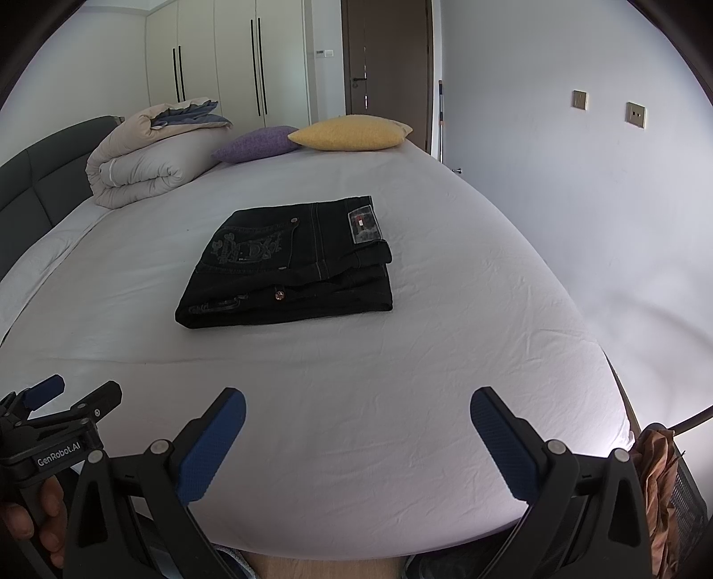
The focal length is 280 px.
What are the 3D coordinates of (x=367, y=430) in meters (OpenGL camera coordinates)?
(0.008, -0.097, -0.207)

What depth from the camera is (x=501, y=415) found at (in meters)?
0.079

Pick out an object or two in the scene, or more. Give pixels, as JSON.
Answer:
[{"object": "pants", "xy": [292, 263]}]

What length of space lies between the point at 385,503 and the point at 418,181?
673 millimetres

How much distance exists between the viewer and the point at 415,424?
0.208 m

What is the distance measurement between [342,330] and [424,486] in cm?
17.5

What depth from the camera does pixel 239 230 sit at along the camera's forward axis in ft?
1.337

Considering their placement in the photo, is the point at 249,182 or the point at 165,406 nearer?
the point at 165,406

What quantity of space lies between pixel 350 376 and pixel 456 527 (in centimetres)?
16.1

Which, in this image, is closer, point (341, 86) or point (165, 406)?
point (165, 406)

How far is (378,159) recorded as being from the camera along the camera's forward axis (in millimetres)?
826

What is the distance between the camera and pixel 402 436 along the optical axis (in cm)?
20.1

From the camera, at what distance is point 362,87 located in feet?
8.176

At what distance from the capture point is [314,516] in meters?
0.156

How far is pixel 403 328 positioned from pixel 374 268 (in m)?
0.082

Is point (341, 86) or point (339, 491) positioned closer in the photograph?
point (339, 491)

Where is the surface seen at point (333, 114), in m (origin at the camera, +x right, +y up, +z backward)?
(-0.284, 2.306, -2.637)

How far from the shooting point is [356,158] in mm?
866
